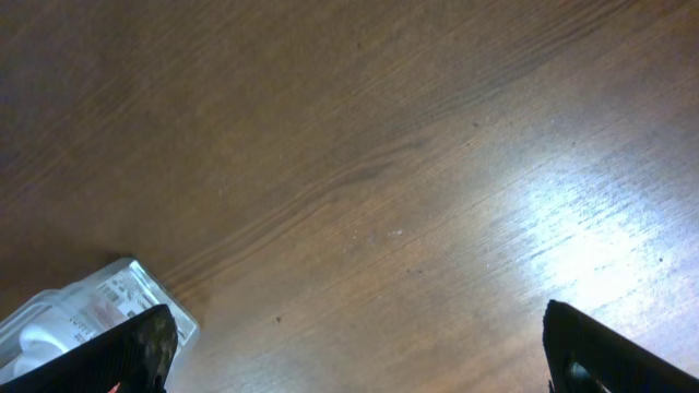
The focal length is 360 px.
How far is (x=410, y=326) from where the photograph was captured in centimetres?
36.3

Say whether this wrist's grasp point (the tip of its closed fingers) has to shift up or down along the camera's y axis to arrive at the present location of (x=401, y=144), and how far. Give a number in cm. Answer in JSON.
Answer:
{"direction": "up", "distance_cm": 8.0}

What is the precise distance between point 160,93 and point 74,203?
0.471 feet

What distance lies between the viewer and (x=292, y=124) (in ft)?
1.04

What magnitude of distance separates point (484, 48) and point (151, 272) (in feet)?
1.25

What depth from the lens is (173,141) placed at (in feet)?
1.07

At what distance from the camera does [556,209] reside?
32.8 centimetres

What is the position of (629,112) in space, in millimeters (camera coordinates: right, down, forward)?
(247, -72, 306)

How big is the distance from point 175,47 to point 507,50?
0.935 ft

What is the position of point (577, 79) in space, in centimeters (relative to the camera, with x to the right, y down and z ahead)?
(19.8, -9.9, 30.1)

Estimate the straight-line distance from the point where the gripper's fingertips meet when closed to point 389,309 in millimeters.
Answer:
280

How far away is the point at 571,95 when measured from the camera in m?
0.30

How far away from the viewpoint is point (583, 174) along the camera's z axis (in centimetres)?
32.0

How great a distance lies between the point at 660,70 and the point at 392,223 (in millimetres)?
261

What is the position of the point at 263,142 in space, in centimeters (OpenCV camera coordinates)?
(-7.5, -4.8, 32.3)

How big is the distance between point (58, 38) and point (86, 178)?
125 mm

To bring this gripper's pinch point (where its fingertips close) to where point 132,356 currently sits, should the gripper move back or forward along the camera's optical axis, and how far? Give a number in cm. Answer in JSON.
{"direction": "back", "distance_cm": 2.5}

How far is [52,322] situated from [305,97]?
26.4cm

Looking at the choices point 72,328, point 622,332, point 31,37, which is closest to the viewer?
point 72,328

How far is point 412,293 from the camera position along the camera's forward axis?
354mm

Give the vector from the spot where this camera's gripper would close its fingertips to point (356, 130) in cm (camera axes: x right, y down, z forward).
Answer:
(0.9, -9.3, 22.3)

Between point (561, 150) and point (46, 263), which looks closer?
point (561, 150)

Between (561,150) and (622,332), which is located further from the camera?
(622,332)

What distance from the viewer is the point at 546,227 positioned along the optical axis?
333 mm

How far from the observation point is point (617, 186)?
321mm

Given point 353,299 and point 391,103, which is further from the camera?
point 353,299

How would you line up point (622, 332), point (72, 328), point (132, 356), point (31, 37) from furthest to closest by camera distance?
point (622, 332) → point (31, 37) → point (72, 328) → point (132, 356)
